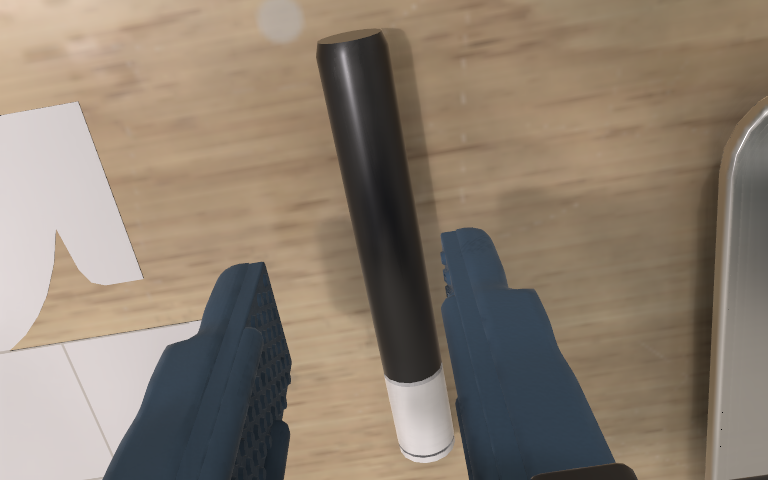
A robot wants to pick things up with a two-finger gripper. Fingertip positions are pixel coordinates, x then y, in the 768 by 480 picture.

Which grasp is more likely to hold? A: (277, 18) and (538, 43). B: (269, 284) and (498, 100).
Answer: B

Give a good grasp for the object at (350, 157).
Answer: [[321, 272], [466, 248]]

